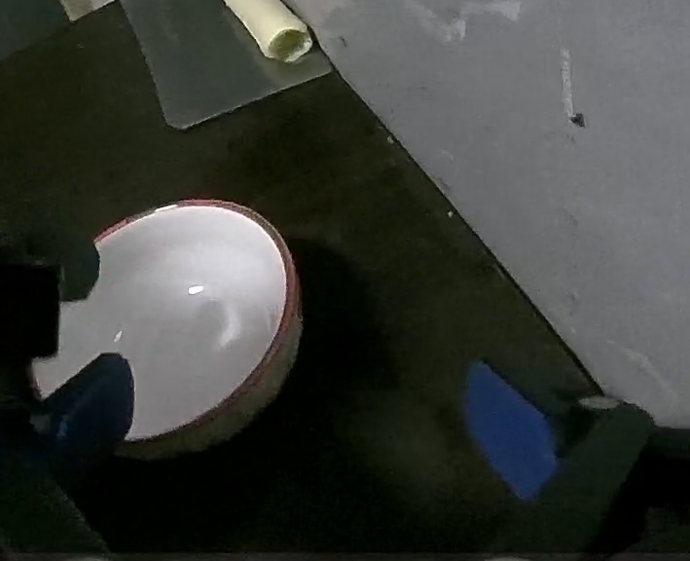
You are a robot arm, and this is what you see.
The picture puts the surface at (x=308, y=96) at a depth of 31.8cm.
The picture puts the surface at (x=175, y=194) at a depth of 29.6cm.
The picture puts the surface at (x=324, y=142) at a depth of 29.6cm.
The picture puts the surface at (x=631, y=336) at a depth of 16.7cm.
The picture puts the surface at (x=251, y=76) at a depth of 33.5cm.
The picture puts the surface at (x=556, y=80) at a depth of 14.2cm.
The camera sees the surface at (x=218, y=314) at a depth of 22.4cm.
The estimated distance from the surface at (x=308, y=96) to the surface at (x=175, y=194) is 7.6cm.
